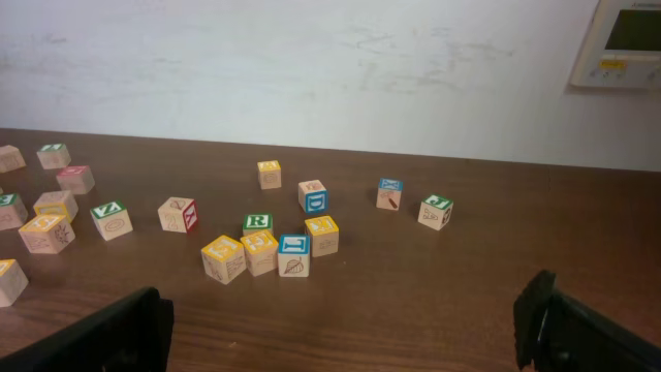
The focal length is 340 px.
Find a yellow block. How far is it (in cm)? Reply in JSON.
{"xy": [223, 247], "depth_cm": 33.2}
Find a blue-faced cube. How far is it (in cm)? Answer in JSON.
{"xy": [313, 192], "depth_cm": 43.7}
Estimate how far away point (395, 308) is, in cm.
31.1
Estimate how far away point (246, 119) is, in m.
0.630
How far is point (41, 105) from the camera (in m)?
0.654
